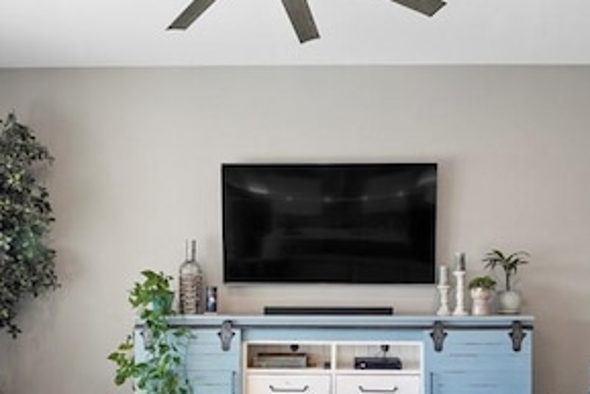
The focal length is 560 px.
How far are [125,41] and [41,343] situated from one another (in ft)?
7.40

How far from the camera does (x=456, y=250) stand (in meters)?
4.06

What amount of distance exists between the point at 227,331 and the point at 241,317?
0.43 feet

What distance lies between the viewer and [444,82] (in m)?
4.24

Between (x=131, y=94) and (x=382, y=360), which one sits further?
(x=131, y=94)

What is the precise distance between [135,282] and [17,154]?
118 cm

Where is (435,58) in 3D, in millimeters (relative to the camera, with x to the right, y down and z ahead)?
(1017, -961, 4129)

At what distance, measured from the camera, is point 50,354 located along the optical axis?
13.8ft

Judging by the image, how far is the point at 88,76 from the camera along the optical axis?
4497 millimetres

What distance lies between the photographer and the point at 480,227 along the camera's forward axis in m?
4.07

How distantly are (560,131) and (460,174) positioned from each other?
2.60ft

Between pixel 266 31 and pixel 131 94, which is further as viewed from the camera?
pixel 131 94

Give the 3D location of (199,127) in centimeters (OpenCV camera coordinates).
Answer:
(-70, -48, 437)

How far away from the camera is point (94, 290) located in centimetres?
425

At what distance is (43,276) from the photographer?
4.03 m

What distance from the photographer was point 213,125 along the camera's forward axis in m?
4.36

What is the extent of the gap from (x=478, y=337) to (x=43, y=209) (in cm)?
315

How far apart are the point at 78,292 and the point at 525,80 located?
3664mm

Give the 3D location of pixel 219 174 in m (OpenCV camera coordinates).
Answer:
(-0.55, -0.14, 4.30)

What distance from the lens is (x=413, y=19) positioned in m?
3.52
